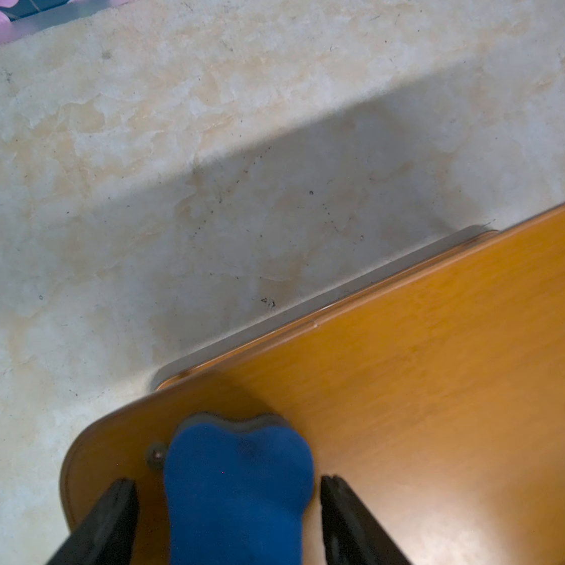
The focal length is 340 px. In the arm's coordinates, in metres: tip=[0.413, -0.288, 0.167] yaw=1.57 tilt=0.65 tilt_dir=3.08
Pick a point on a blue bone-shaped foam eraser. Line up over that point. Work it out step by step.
Blue bone-shaped foam eraser: at (236, 522)
Going straight down, the gripper lands at: (234, 493)
Gap right in the image ≈ 0.000 m
Gap up in the image ≈ -0.001 m
Image right, in the arm's axes = (cos(yaw), sin(yaw)) = (cos(1.57), sin(1.57)) = (0.001, 1.000)
Image up, in the arm's axes = (-sin(yaw), cos(yaw)) = (-1.000, 0.001)
Move = gap right × image right + gap up × image up = 0.000 × (0.001, 1.000) + (-0.001) × (-1.000, 0.001) = (0.001, 0.000) m
Target = tip + move = (0.413, -0.288) + (0.001, 0.000) = (0.414, -0.288) m
Distance to move = √(0.001² + 0.000²) = 0.001 m
Lined up before moving (within 0.02 m)? 0.001 < 0.02, so yes
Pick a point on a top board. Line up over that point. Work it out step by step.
Top board: at (498, 365)
Going straight down, the gripper lands at: (234, 493)
Gap right in the image ≈ 0.086 m
Gap up in the image ≈ 0.033 m
Image right, in the arm's axes = (cos(yaw), sin(yaw)) = (cos(1.57), sin(1.57)) = (0.001, 1.000)
Image up, in the arm's axes = (-sin(yaw), cos(yaw)) = (-1.000, 0.001)
Move = gap right × image right + gap up × image up = 0.086 × (0.001, 1.000) + 0.033 × (-1.000, 0.001) = (-0.033, 0.086) m
Target = tip + move = (0.413, -0.288) + (-0.033, 0.086) = (0.380, -0.202) m
Distance to move = √((-0.033)² + 0.086²) = 0.092 m
Lined up before moving (within 0.02 m)? 0.092 ≥ 0.02, so no
